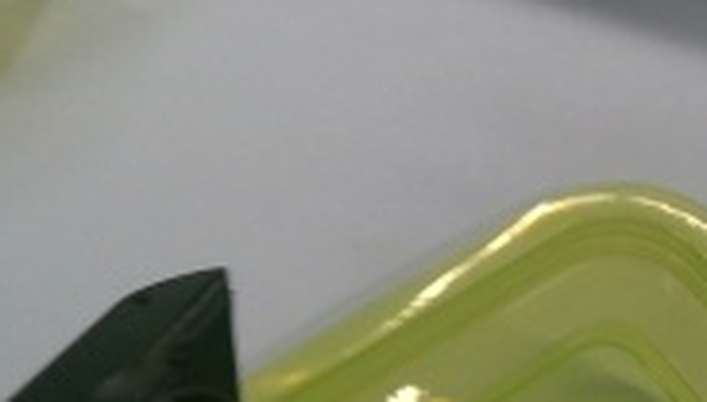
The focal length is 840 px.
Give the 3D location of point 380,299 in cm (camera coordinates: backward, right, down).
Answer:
(-20.5, 0.7, 2.4)

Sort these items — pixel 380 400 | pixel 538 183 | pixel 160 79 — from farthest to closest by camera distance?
pixel 160 79 → pixel 538 183 → pixel 380 400

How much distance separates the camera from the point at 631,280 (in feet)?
0.626

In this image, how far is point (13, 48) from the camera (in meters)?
0.298

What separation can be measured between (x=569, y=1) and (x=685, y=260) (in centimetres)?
9.4

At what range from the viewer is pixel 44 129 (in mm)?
271

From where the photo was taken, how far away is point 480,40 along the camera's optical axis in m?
0.248

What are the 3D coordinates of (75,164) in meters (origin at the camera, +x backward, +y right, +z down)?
(-0.259, -0.078, -0.010)

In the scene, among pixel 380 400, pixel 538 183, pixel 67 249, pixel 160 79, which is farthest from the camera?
pixel 160 79

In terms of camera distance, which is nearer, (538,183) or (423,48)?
(538,183)

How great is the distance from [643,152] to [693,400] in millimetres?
68

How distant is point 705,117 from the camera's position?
0.211 m

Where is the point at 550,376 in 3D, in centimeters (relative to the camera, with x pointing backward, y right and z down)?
(-18.2, 4.4, 3.9)

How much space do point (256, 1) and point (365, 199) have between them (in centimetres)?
9.2

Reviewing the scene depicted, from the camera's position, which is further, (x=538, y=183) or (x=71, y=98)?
(x=71, y=98)

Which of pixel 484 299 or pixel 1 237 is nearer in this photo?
pixel 484 299

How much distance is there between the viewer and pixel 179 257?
0.229 m

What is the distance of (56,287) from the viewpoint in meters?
0.234

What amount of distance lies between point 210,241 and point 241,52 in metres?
0.069

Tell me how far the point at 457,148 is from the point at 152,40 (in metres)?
0.113

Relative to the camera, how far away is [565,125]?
0.221 metres

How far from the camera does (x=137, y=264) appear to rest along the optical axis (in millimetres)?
231

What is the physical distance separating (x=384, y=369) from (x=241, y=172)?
0.076m
